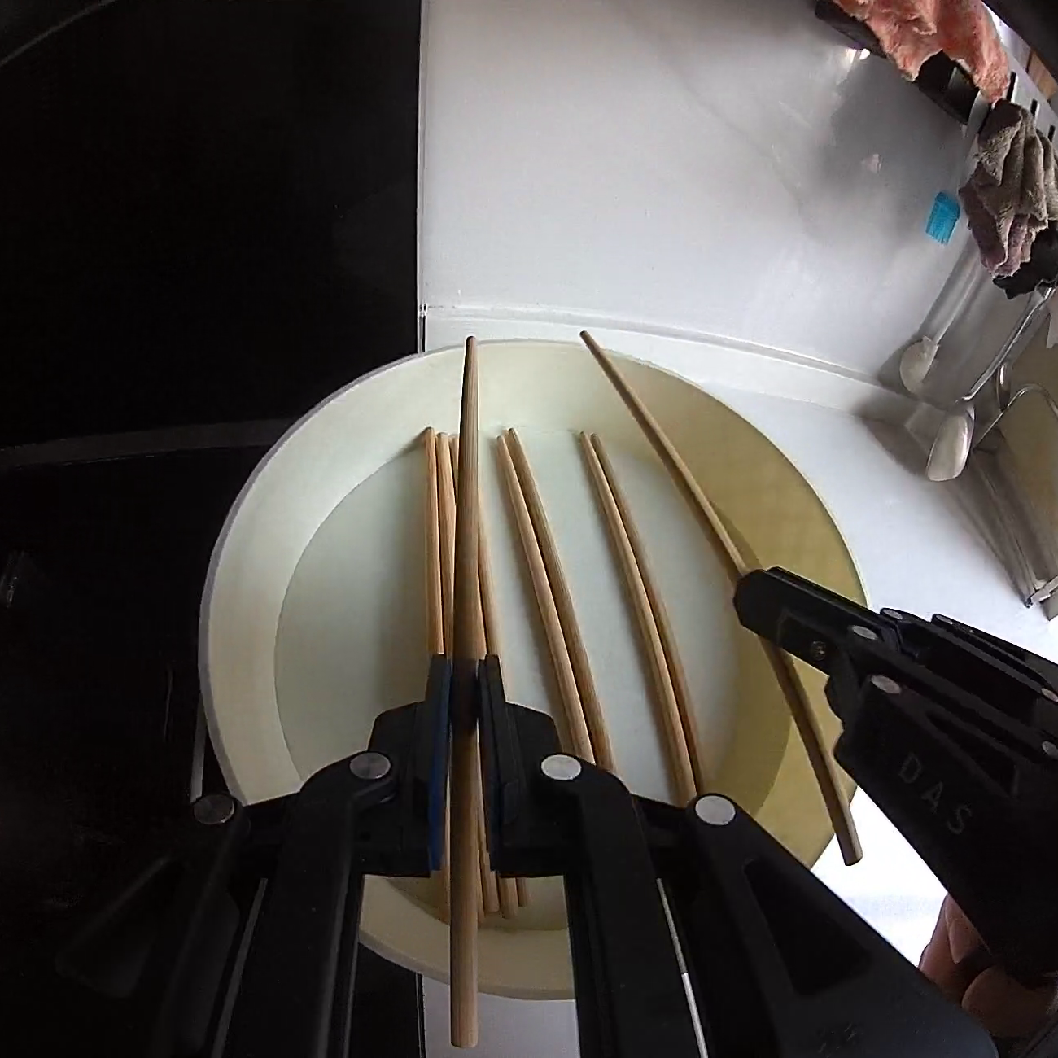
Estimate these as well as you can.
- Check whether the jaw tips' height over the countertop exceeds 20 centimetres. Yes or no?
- no
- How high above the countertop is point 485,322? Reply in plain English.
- It's 3.5 centimetres up.
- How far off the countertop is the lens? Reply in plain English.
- The camera is at 23.0 centimetres.
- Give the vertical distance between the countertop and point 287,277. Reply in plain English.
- It's 11.4 centimetres up.
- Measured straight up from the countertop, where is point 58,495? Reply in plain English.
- It's 0.0 centimetres up.
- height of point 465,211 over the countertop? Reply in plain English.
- It's 11.7 centimetres up.
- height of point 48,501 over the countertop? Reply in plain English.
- It's 0.0 centimetres up.
